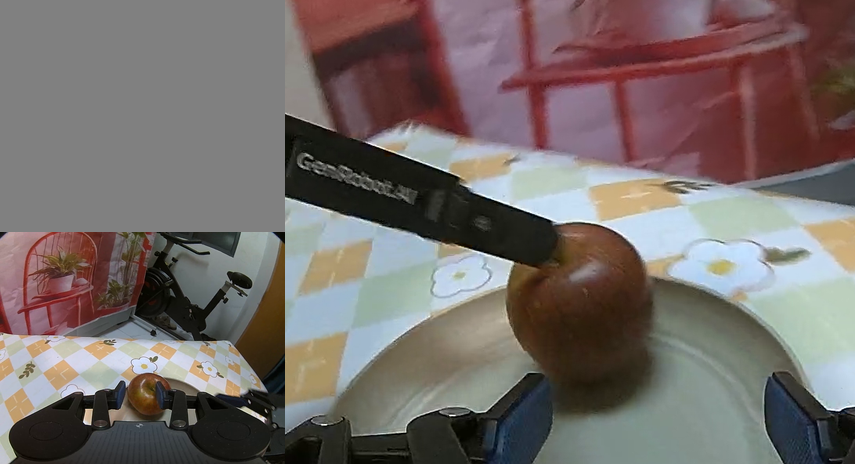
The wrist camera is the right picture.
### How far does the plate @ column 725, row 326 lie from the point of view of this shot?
23.5 cm

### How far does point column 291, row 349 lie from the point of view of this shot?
33.1 cm

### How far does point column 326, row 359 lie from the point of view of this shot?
31.6 cm

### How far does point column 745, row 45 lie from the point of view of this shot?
82.1 cm

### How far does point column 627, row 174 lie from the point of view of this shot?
43.6 cm

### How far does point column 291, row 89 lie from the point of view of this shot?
110.8 cm

